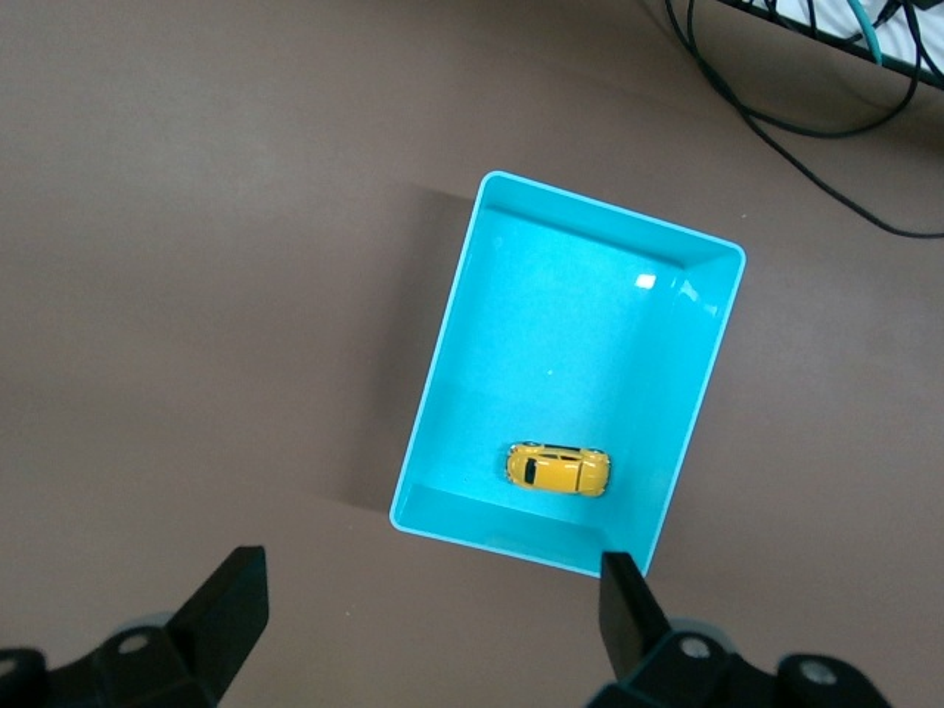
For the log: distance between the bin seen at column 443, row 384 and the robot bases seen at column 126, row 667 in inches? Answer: 19.2 inches
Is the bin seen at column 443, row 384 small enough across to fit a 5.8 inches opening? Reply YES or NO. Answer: NO
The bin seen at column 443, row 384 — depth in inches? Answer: 23.1 inches
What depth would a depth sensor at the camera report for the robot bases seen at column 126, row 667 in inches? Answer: 3.9 inches
